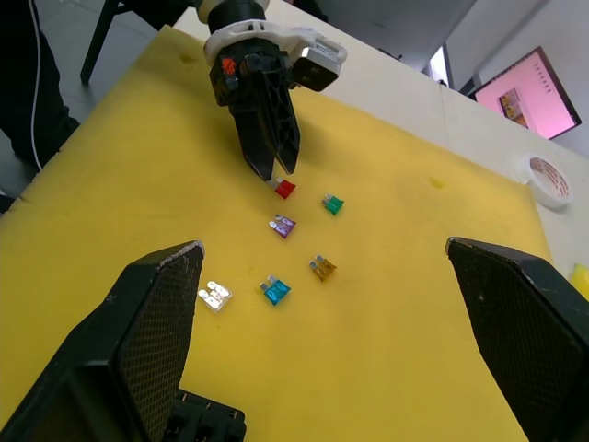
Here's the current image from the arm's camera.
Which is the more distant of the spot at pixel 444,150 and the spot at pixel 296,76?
The spot at pixel 444,150.
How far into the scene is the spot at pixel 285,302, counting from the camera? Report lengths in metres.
0.269 m.
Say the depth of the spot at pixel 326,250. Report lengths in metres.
0.311 m.
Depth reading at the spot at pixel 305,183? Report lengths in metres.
0.341 m.
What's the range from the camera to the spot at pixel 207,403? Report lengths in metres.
0.197 m.
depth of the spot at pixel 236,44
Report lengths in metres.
0.286 m.
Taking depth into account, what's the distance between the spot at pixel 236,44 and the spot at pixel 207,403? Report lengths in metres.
0.258 m.
